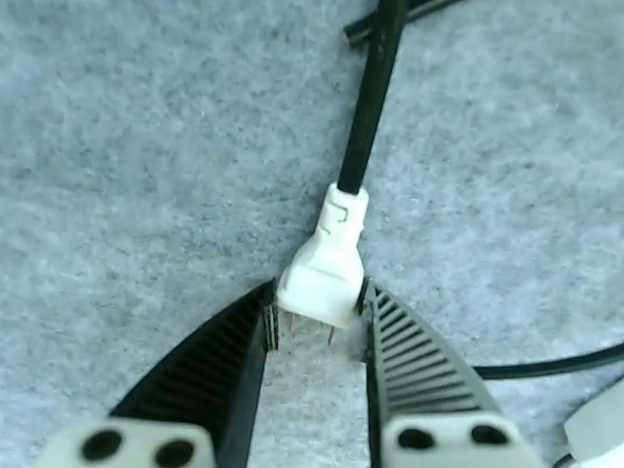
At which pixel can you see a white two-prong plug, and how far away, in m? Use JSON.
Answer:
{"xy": [327, 264], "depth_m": 0.109}

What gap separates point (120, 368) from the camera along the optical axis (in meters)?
0.147

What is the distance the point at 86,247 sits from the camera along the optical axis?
4.50 inches

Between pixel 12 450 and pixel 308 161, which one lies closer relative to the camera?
pixel 308 161

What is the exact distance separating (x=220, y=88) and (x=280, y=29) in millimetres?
16

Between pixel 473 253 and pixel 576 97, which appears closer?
pixel 576 97

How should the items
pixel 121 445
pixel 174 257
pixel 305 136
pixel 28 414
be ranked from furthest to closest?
pixel 28 414
pixel 174 257
pixel 305 136
pixel 121 445

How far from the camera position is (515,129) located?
0.303 feet

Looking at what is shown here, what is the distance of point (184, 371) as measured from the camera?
0.303 feet

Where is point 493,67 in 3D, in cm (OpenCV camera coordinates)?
(3.5, -3.2, 8.5)

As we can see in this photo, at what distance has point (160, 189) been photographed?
103mm

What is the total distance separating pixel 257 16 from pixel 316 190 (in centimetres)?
3.8

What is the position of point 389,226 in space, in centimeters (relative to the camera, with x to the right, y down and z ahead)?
(1.9, -0.2, 10.8)

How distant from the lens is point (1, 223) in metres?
0.110

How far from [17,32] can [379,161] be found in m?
0.075

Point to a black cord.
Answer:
[370,97]

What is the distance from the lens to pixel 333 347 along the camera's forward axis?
138 millimetres

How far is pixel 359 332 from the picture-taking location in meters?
0.133

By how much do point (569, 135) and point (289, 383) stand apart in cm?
11.1
